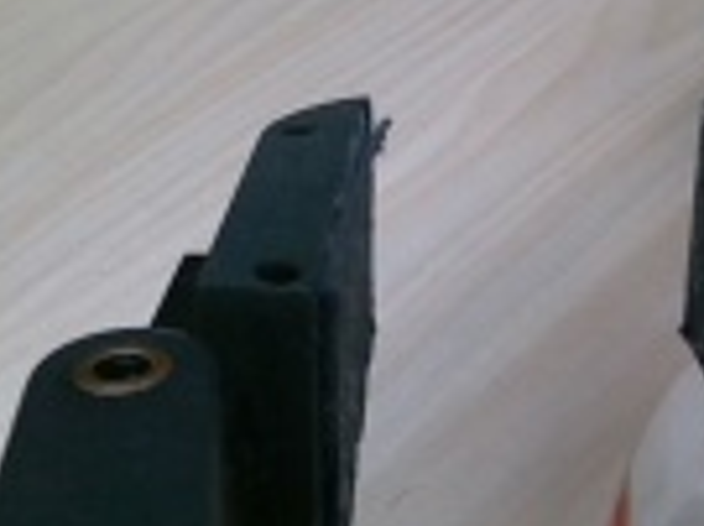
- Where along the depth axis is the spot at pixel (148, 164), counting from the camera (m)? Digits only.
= 0.365
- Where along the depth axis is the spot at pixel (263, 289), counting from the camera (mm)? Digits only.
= 79
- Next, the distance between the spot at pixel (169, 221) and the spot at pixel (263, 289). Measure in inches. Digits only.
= 10.9
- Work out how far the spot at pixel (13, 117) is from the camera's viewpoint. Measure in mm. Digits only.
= 374
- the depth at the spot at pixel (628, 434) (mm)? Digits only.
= 315
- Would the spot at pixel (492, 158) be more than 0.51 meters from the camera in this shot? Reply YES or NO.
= NO.
